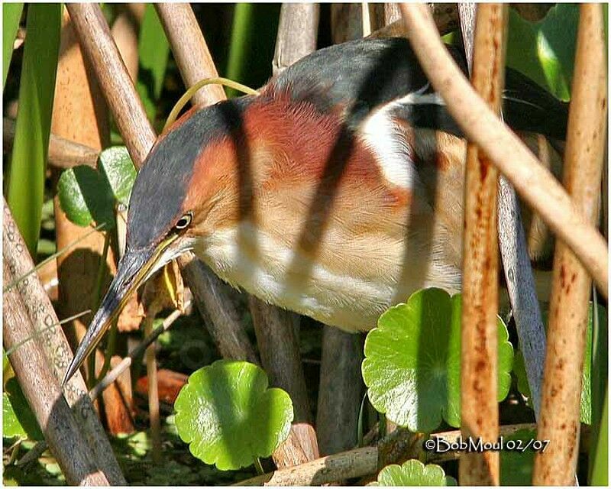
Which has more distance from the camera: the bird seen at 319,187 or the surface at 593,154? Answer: The bird seen at 319,187
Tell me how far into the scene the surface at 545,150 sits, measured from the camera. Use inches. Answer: 18.7 in
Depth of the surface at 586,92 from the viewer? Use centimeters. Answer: 32.6 cm
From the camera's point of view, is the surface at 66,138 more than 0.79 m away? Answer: No
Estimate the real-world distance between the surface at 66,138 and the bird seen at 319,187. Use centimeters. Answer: 14.1 cm
